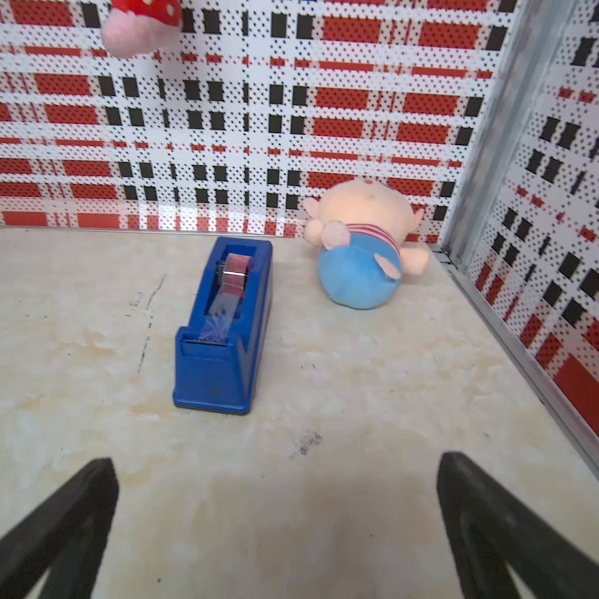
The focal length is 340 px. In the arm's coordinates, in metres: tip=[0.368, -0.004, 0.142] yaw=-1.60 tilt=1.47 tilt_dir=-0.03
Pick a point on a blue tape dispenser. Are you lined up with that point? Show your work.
Blue tape dispenser: at (221, 340)
Spot straight below the gripper: below the image
Gap right in the image ≈ -0.035 m
Gap up in the image ≈ 0.127 m
Image right, in the arm's axes = (cos(yaw), sin(yaw)) = (cos(-1.60), sin(-1.60)) = (-0.029, -1.000)
Image up, in the arm's axes = (-sin(yaw), cos(yaw)) = (1.000, -0.029)
Move = gap right × image right + gap up × image up = -0.035 × (-0.029, -1.000) + 0.127 × (1.000, -0.029) = (0.128, 0.031) m
New position = tip + move = (0.368, -0.004) + (0.128, 0.031) = (0.496, 0.027) m
Distance to move = √(0.128² + 0.031²) = 0.132 m
Lined up (within 0.02 m)? 0.132 ≥ 0.02, so no
